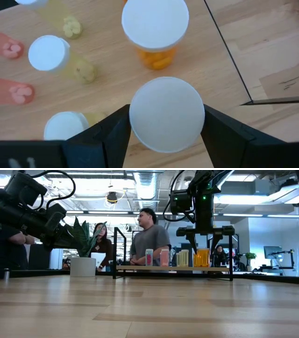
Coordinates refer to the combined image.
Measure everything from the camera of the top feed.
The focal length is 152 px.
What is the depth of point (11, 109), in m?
0.166
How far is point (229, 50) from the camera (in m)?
0.206
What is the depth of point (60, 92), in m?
0.167
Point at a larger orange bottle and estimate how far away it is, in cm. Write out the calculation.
Location: (155, 32)
Edge pixels: (126, 35), (184, 35)
Span in pixels = 184 - 126 = 58 px
Actual span ≈ 4.1 cm
Distance from the camera = focal length × actual span / span in pixels = 152 × 4.1 / 58 = 10.7 cm
